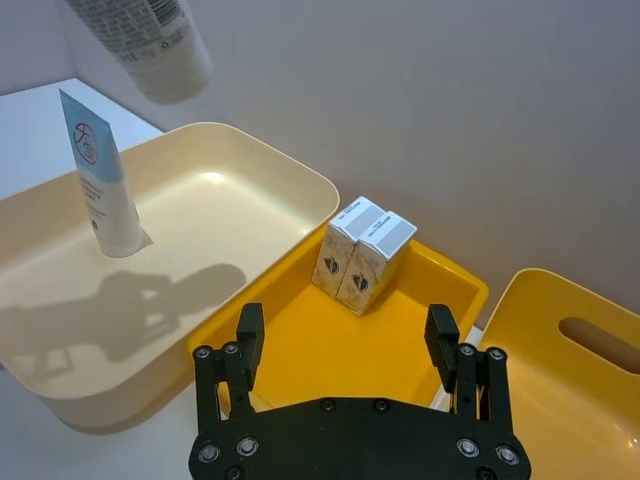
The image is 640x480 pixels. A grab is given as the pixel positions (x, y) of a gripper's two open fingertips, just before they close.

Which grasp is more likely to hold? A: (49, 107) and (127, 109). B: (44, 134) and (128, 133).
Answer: B

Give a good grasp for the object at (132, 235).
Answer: [[52, 128], [130, 151]]

